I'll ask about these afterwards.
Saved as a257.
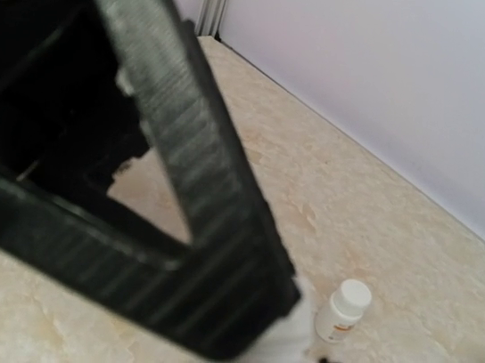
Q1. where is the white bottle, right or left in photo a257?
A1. right

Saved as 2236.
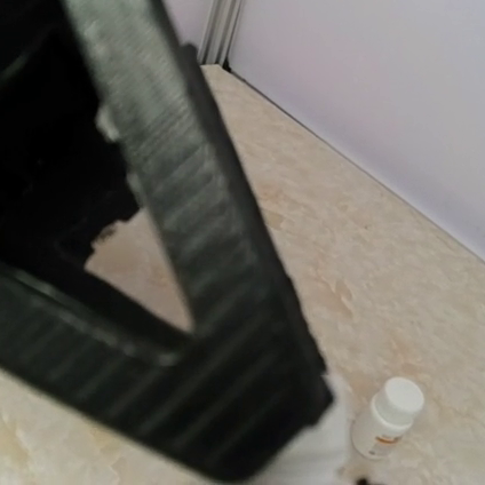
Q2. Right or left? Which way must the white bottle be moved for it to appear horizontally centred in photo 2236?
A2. left

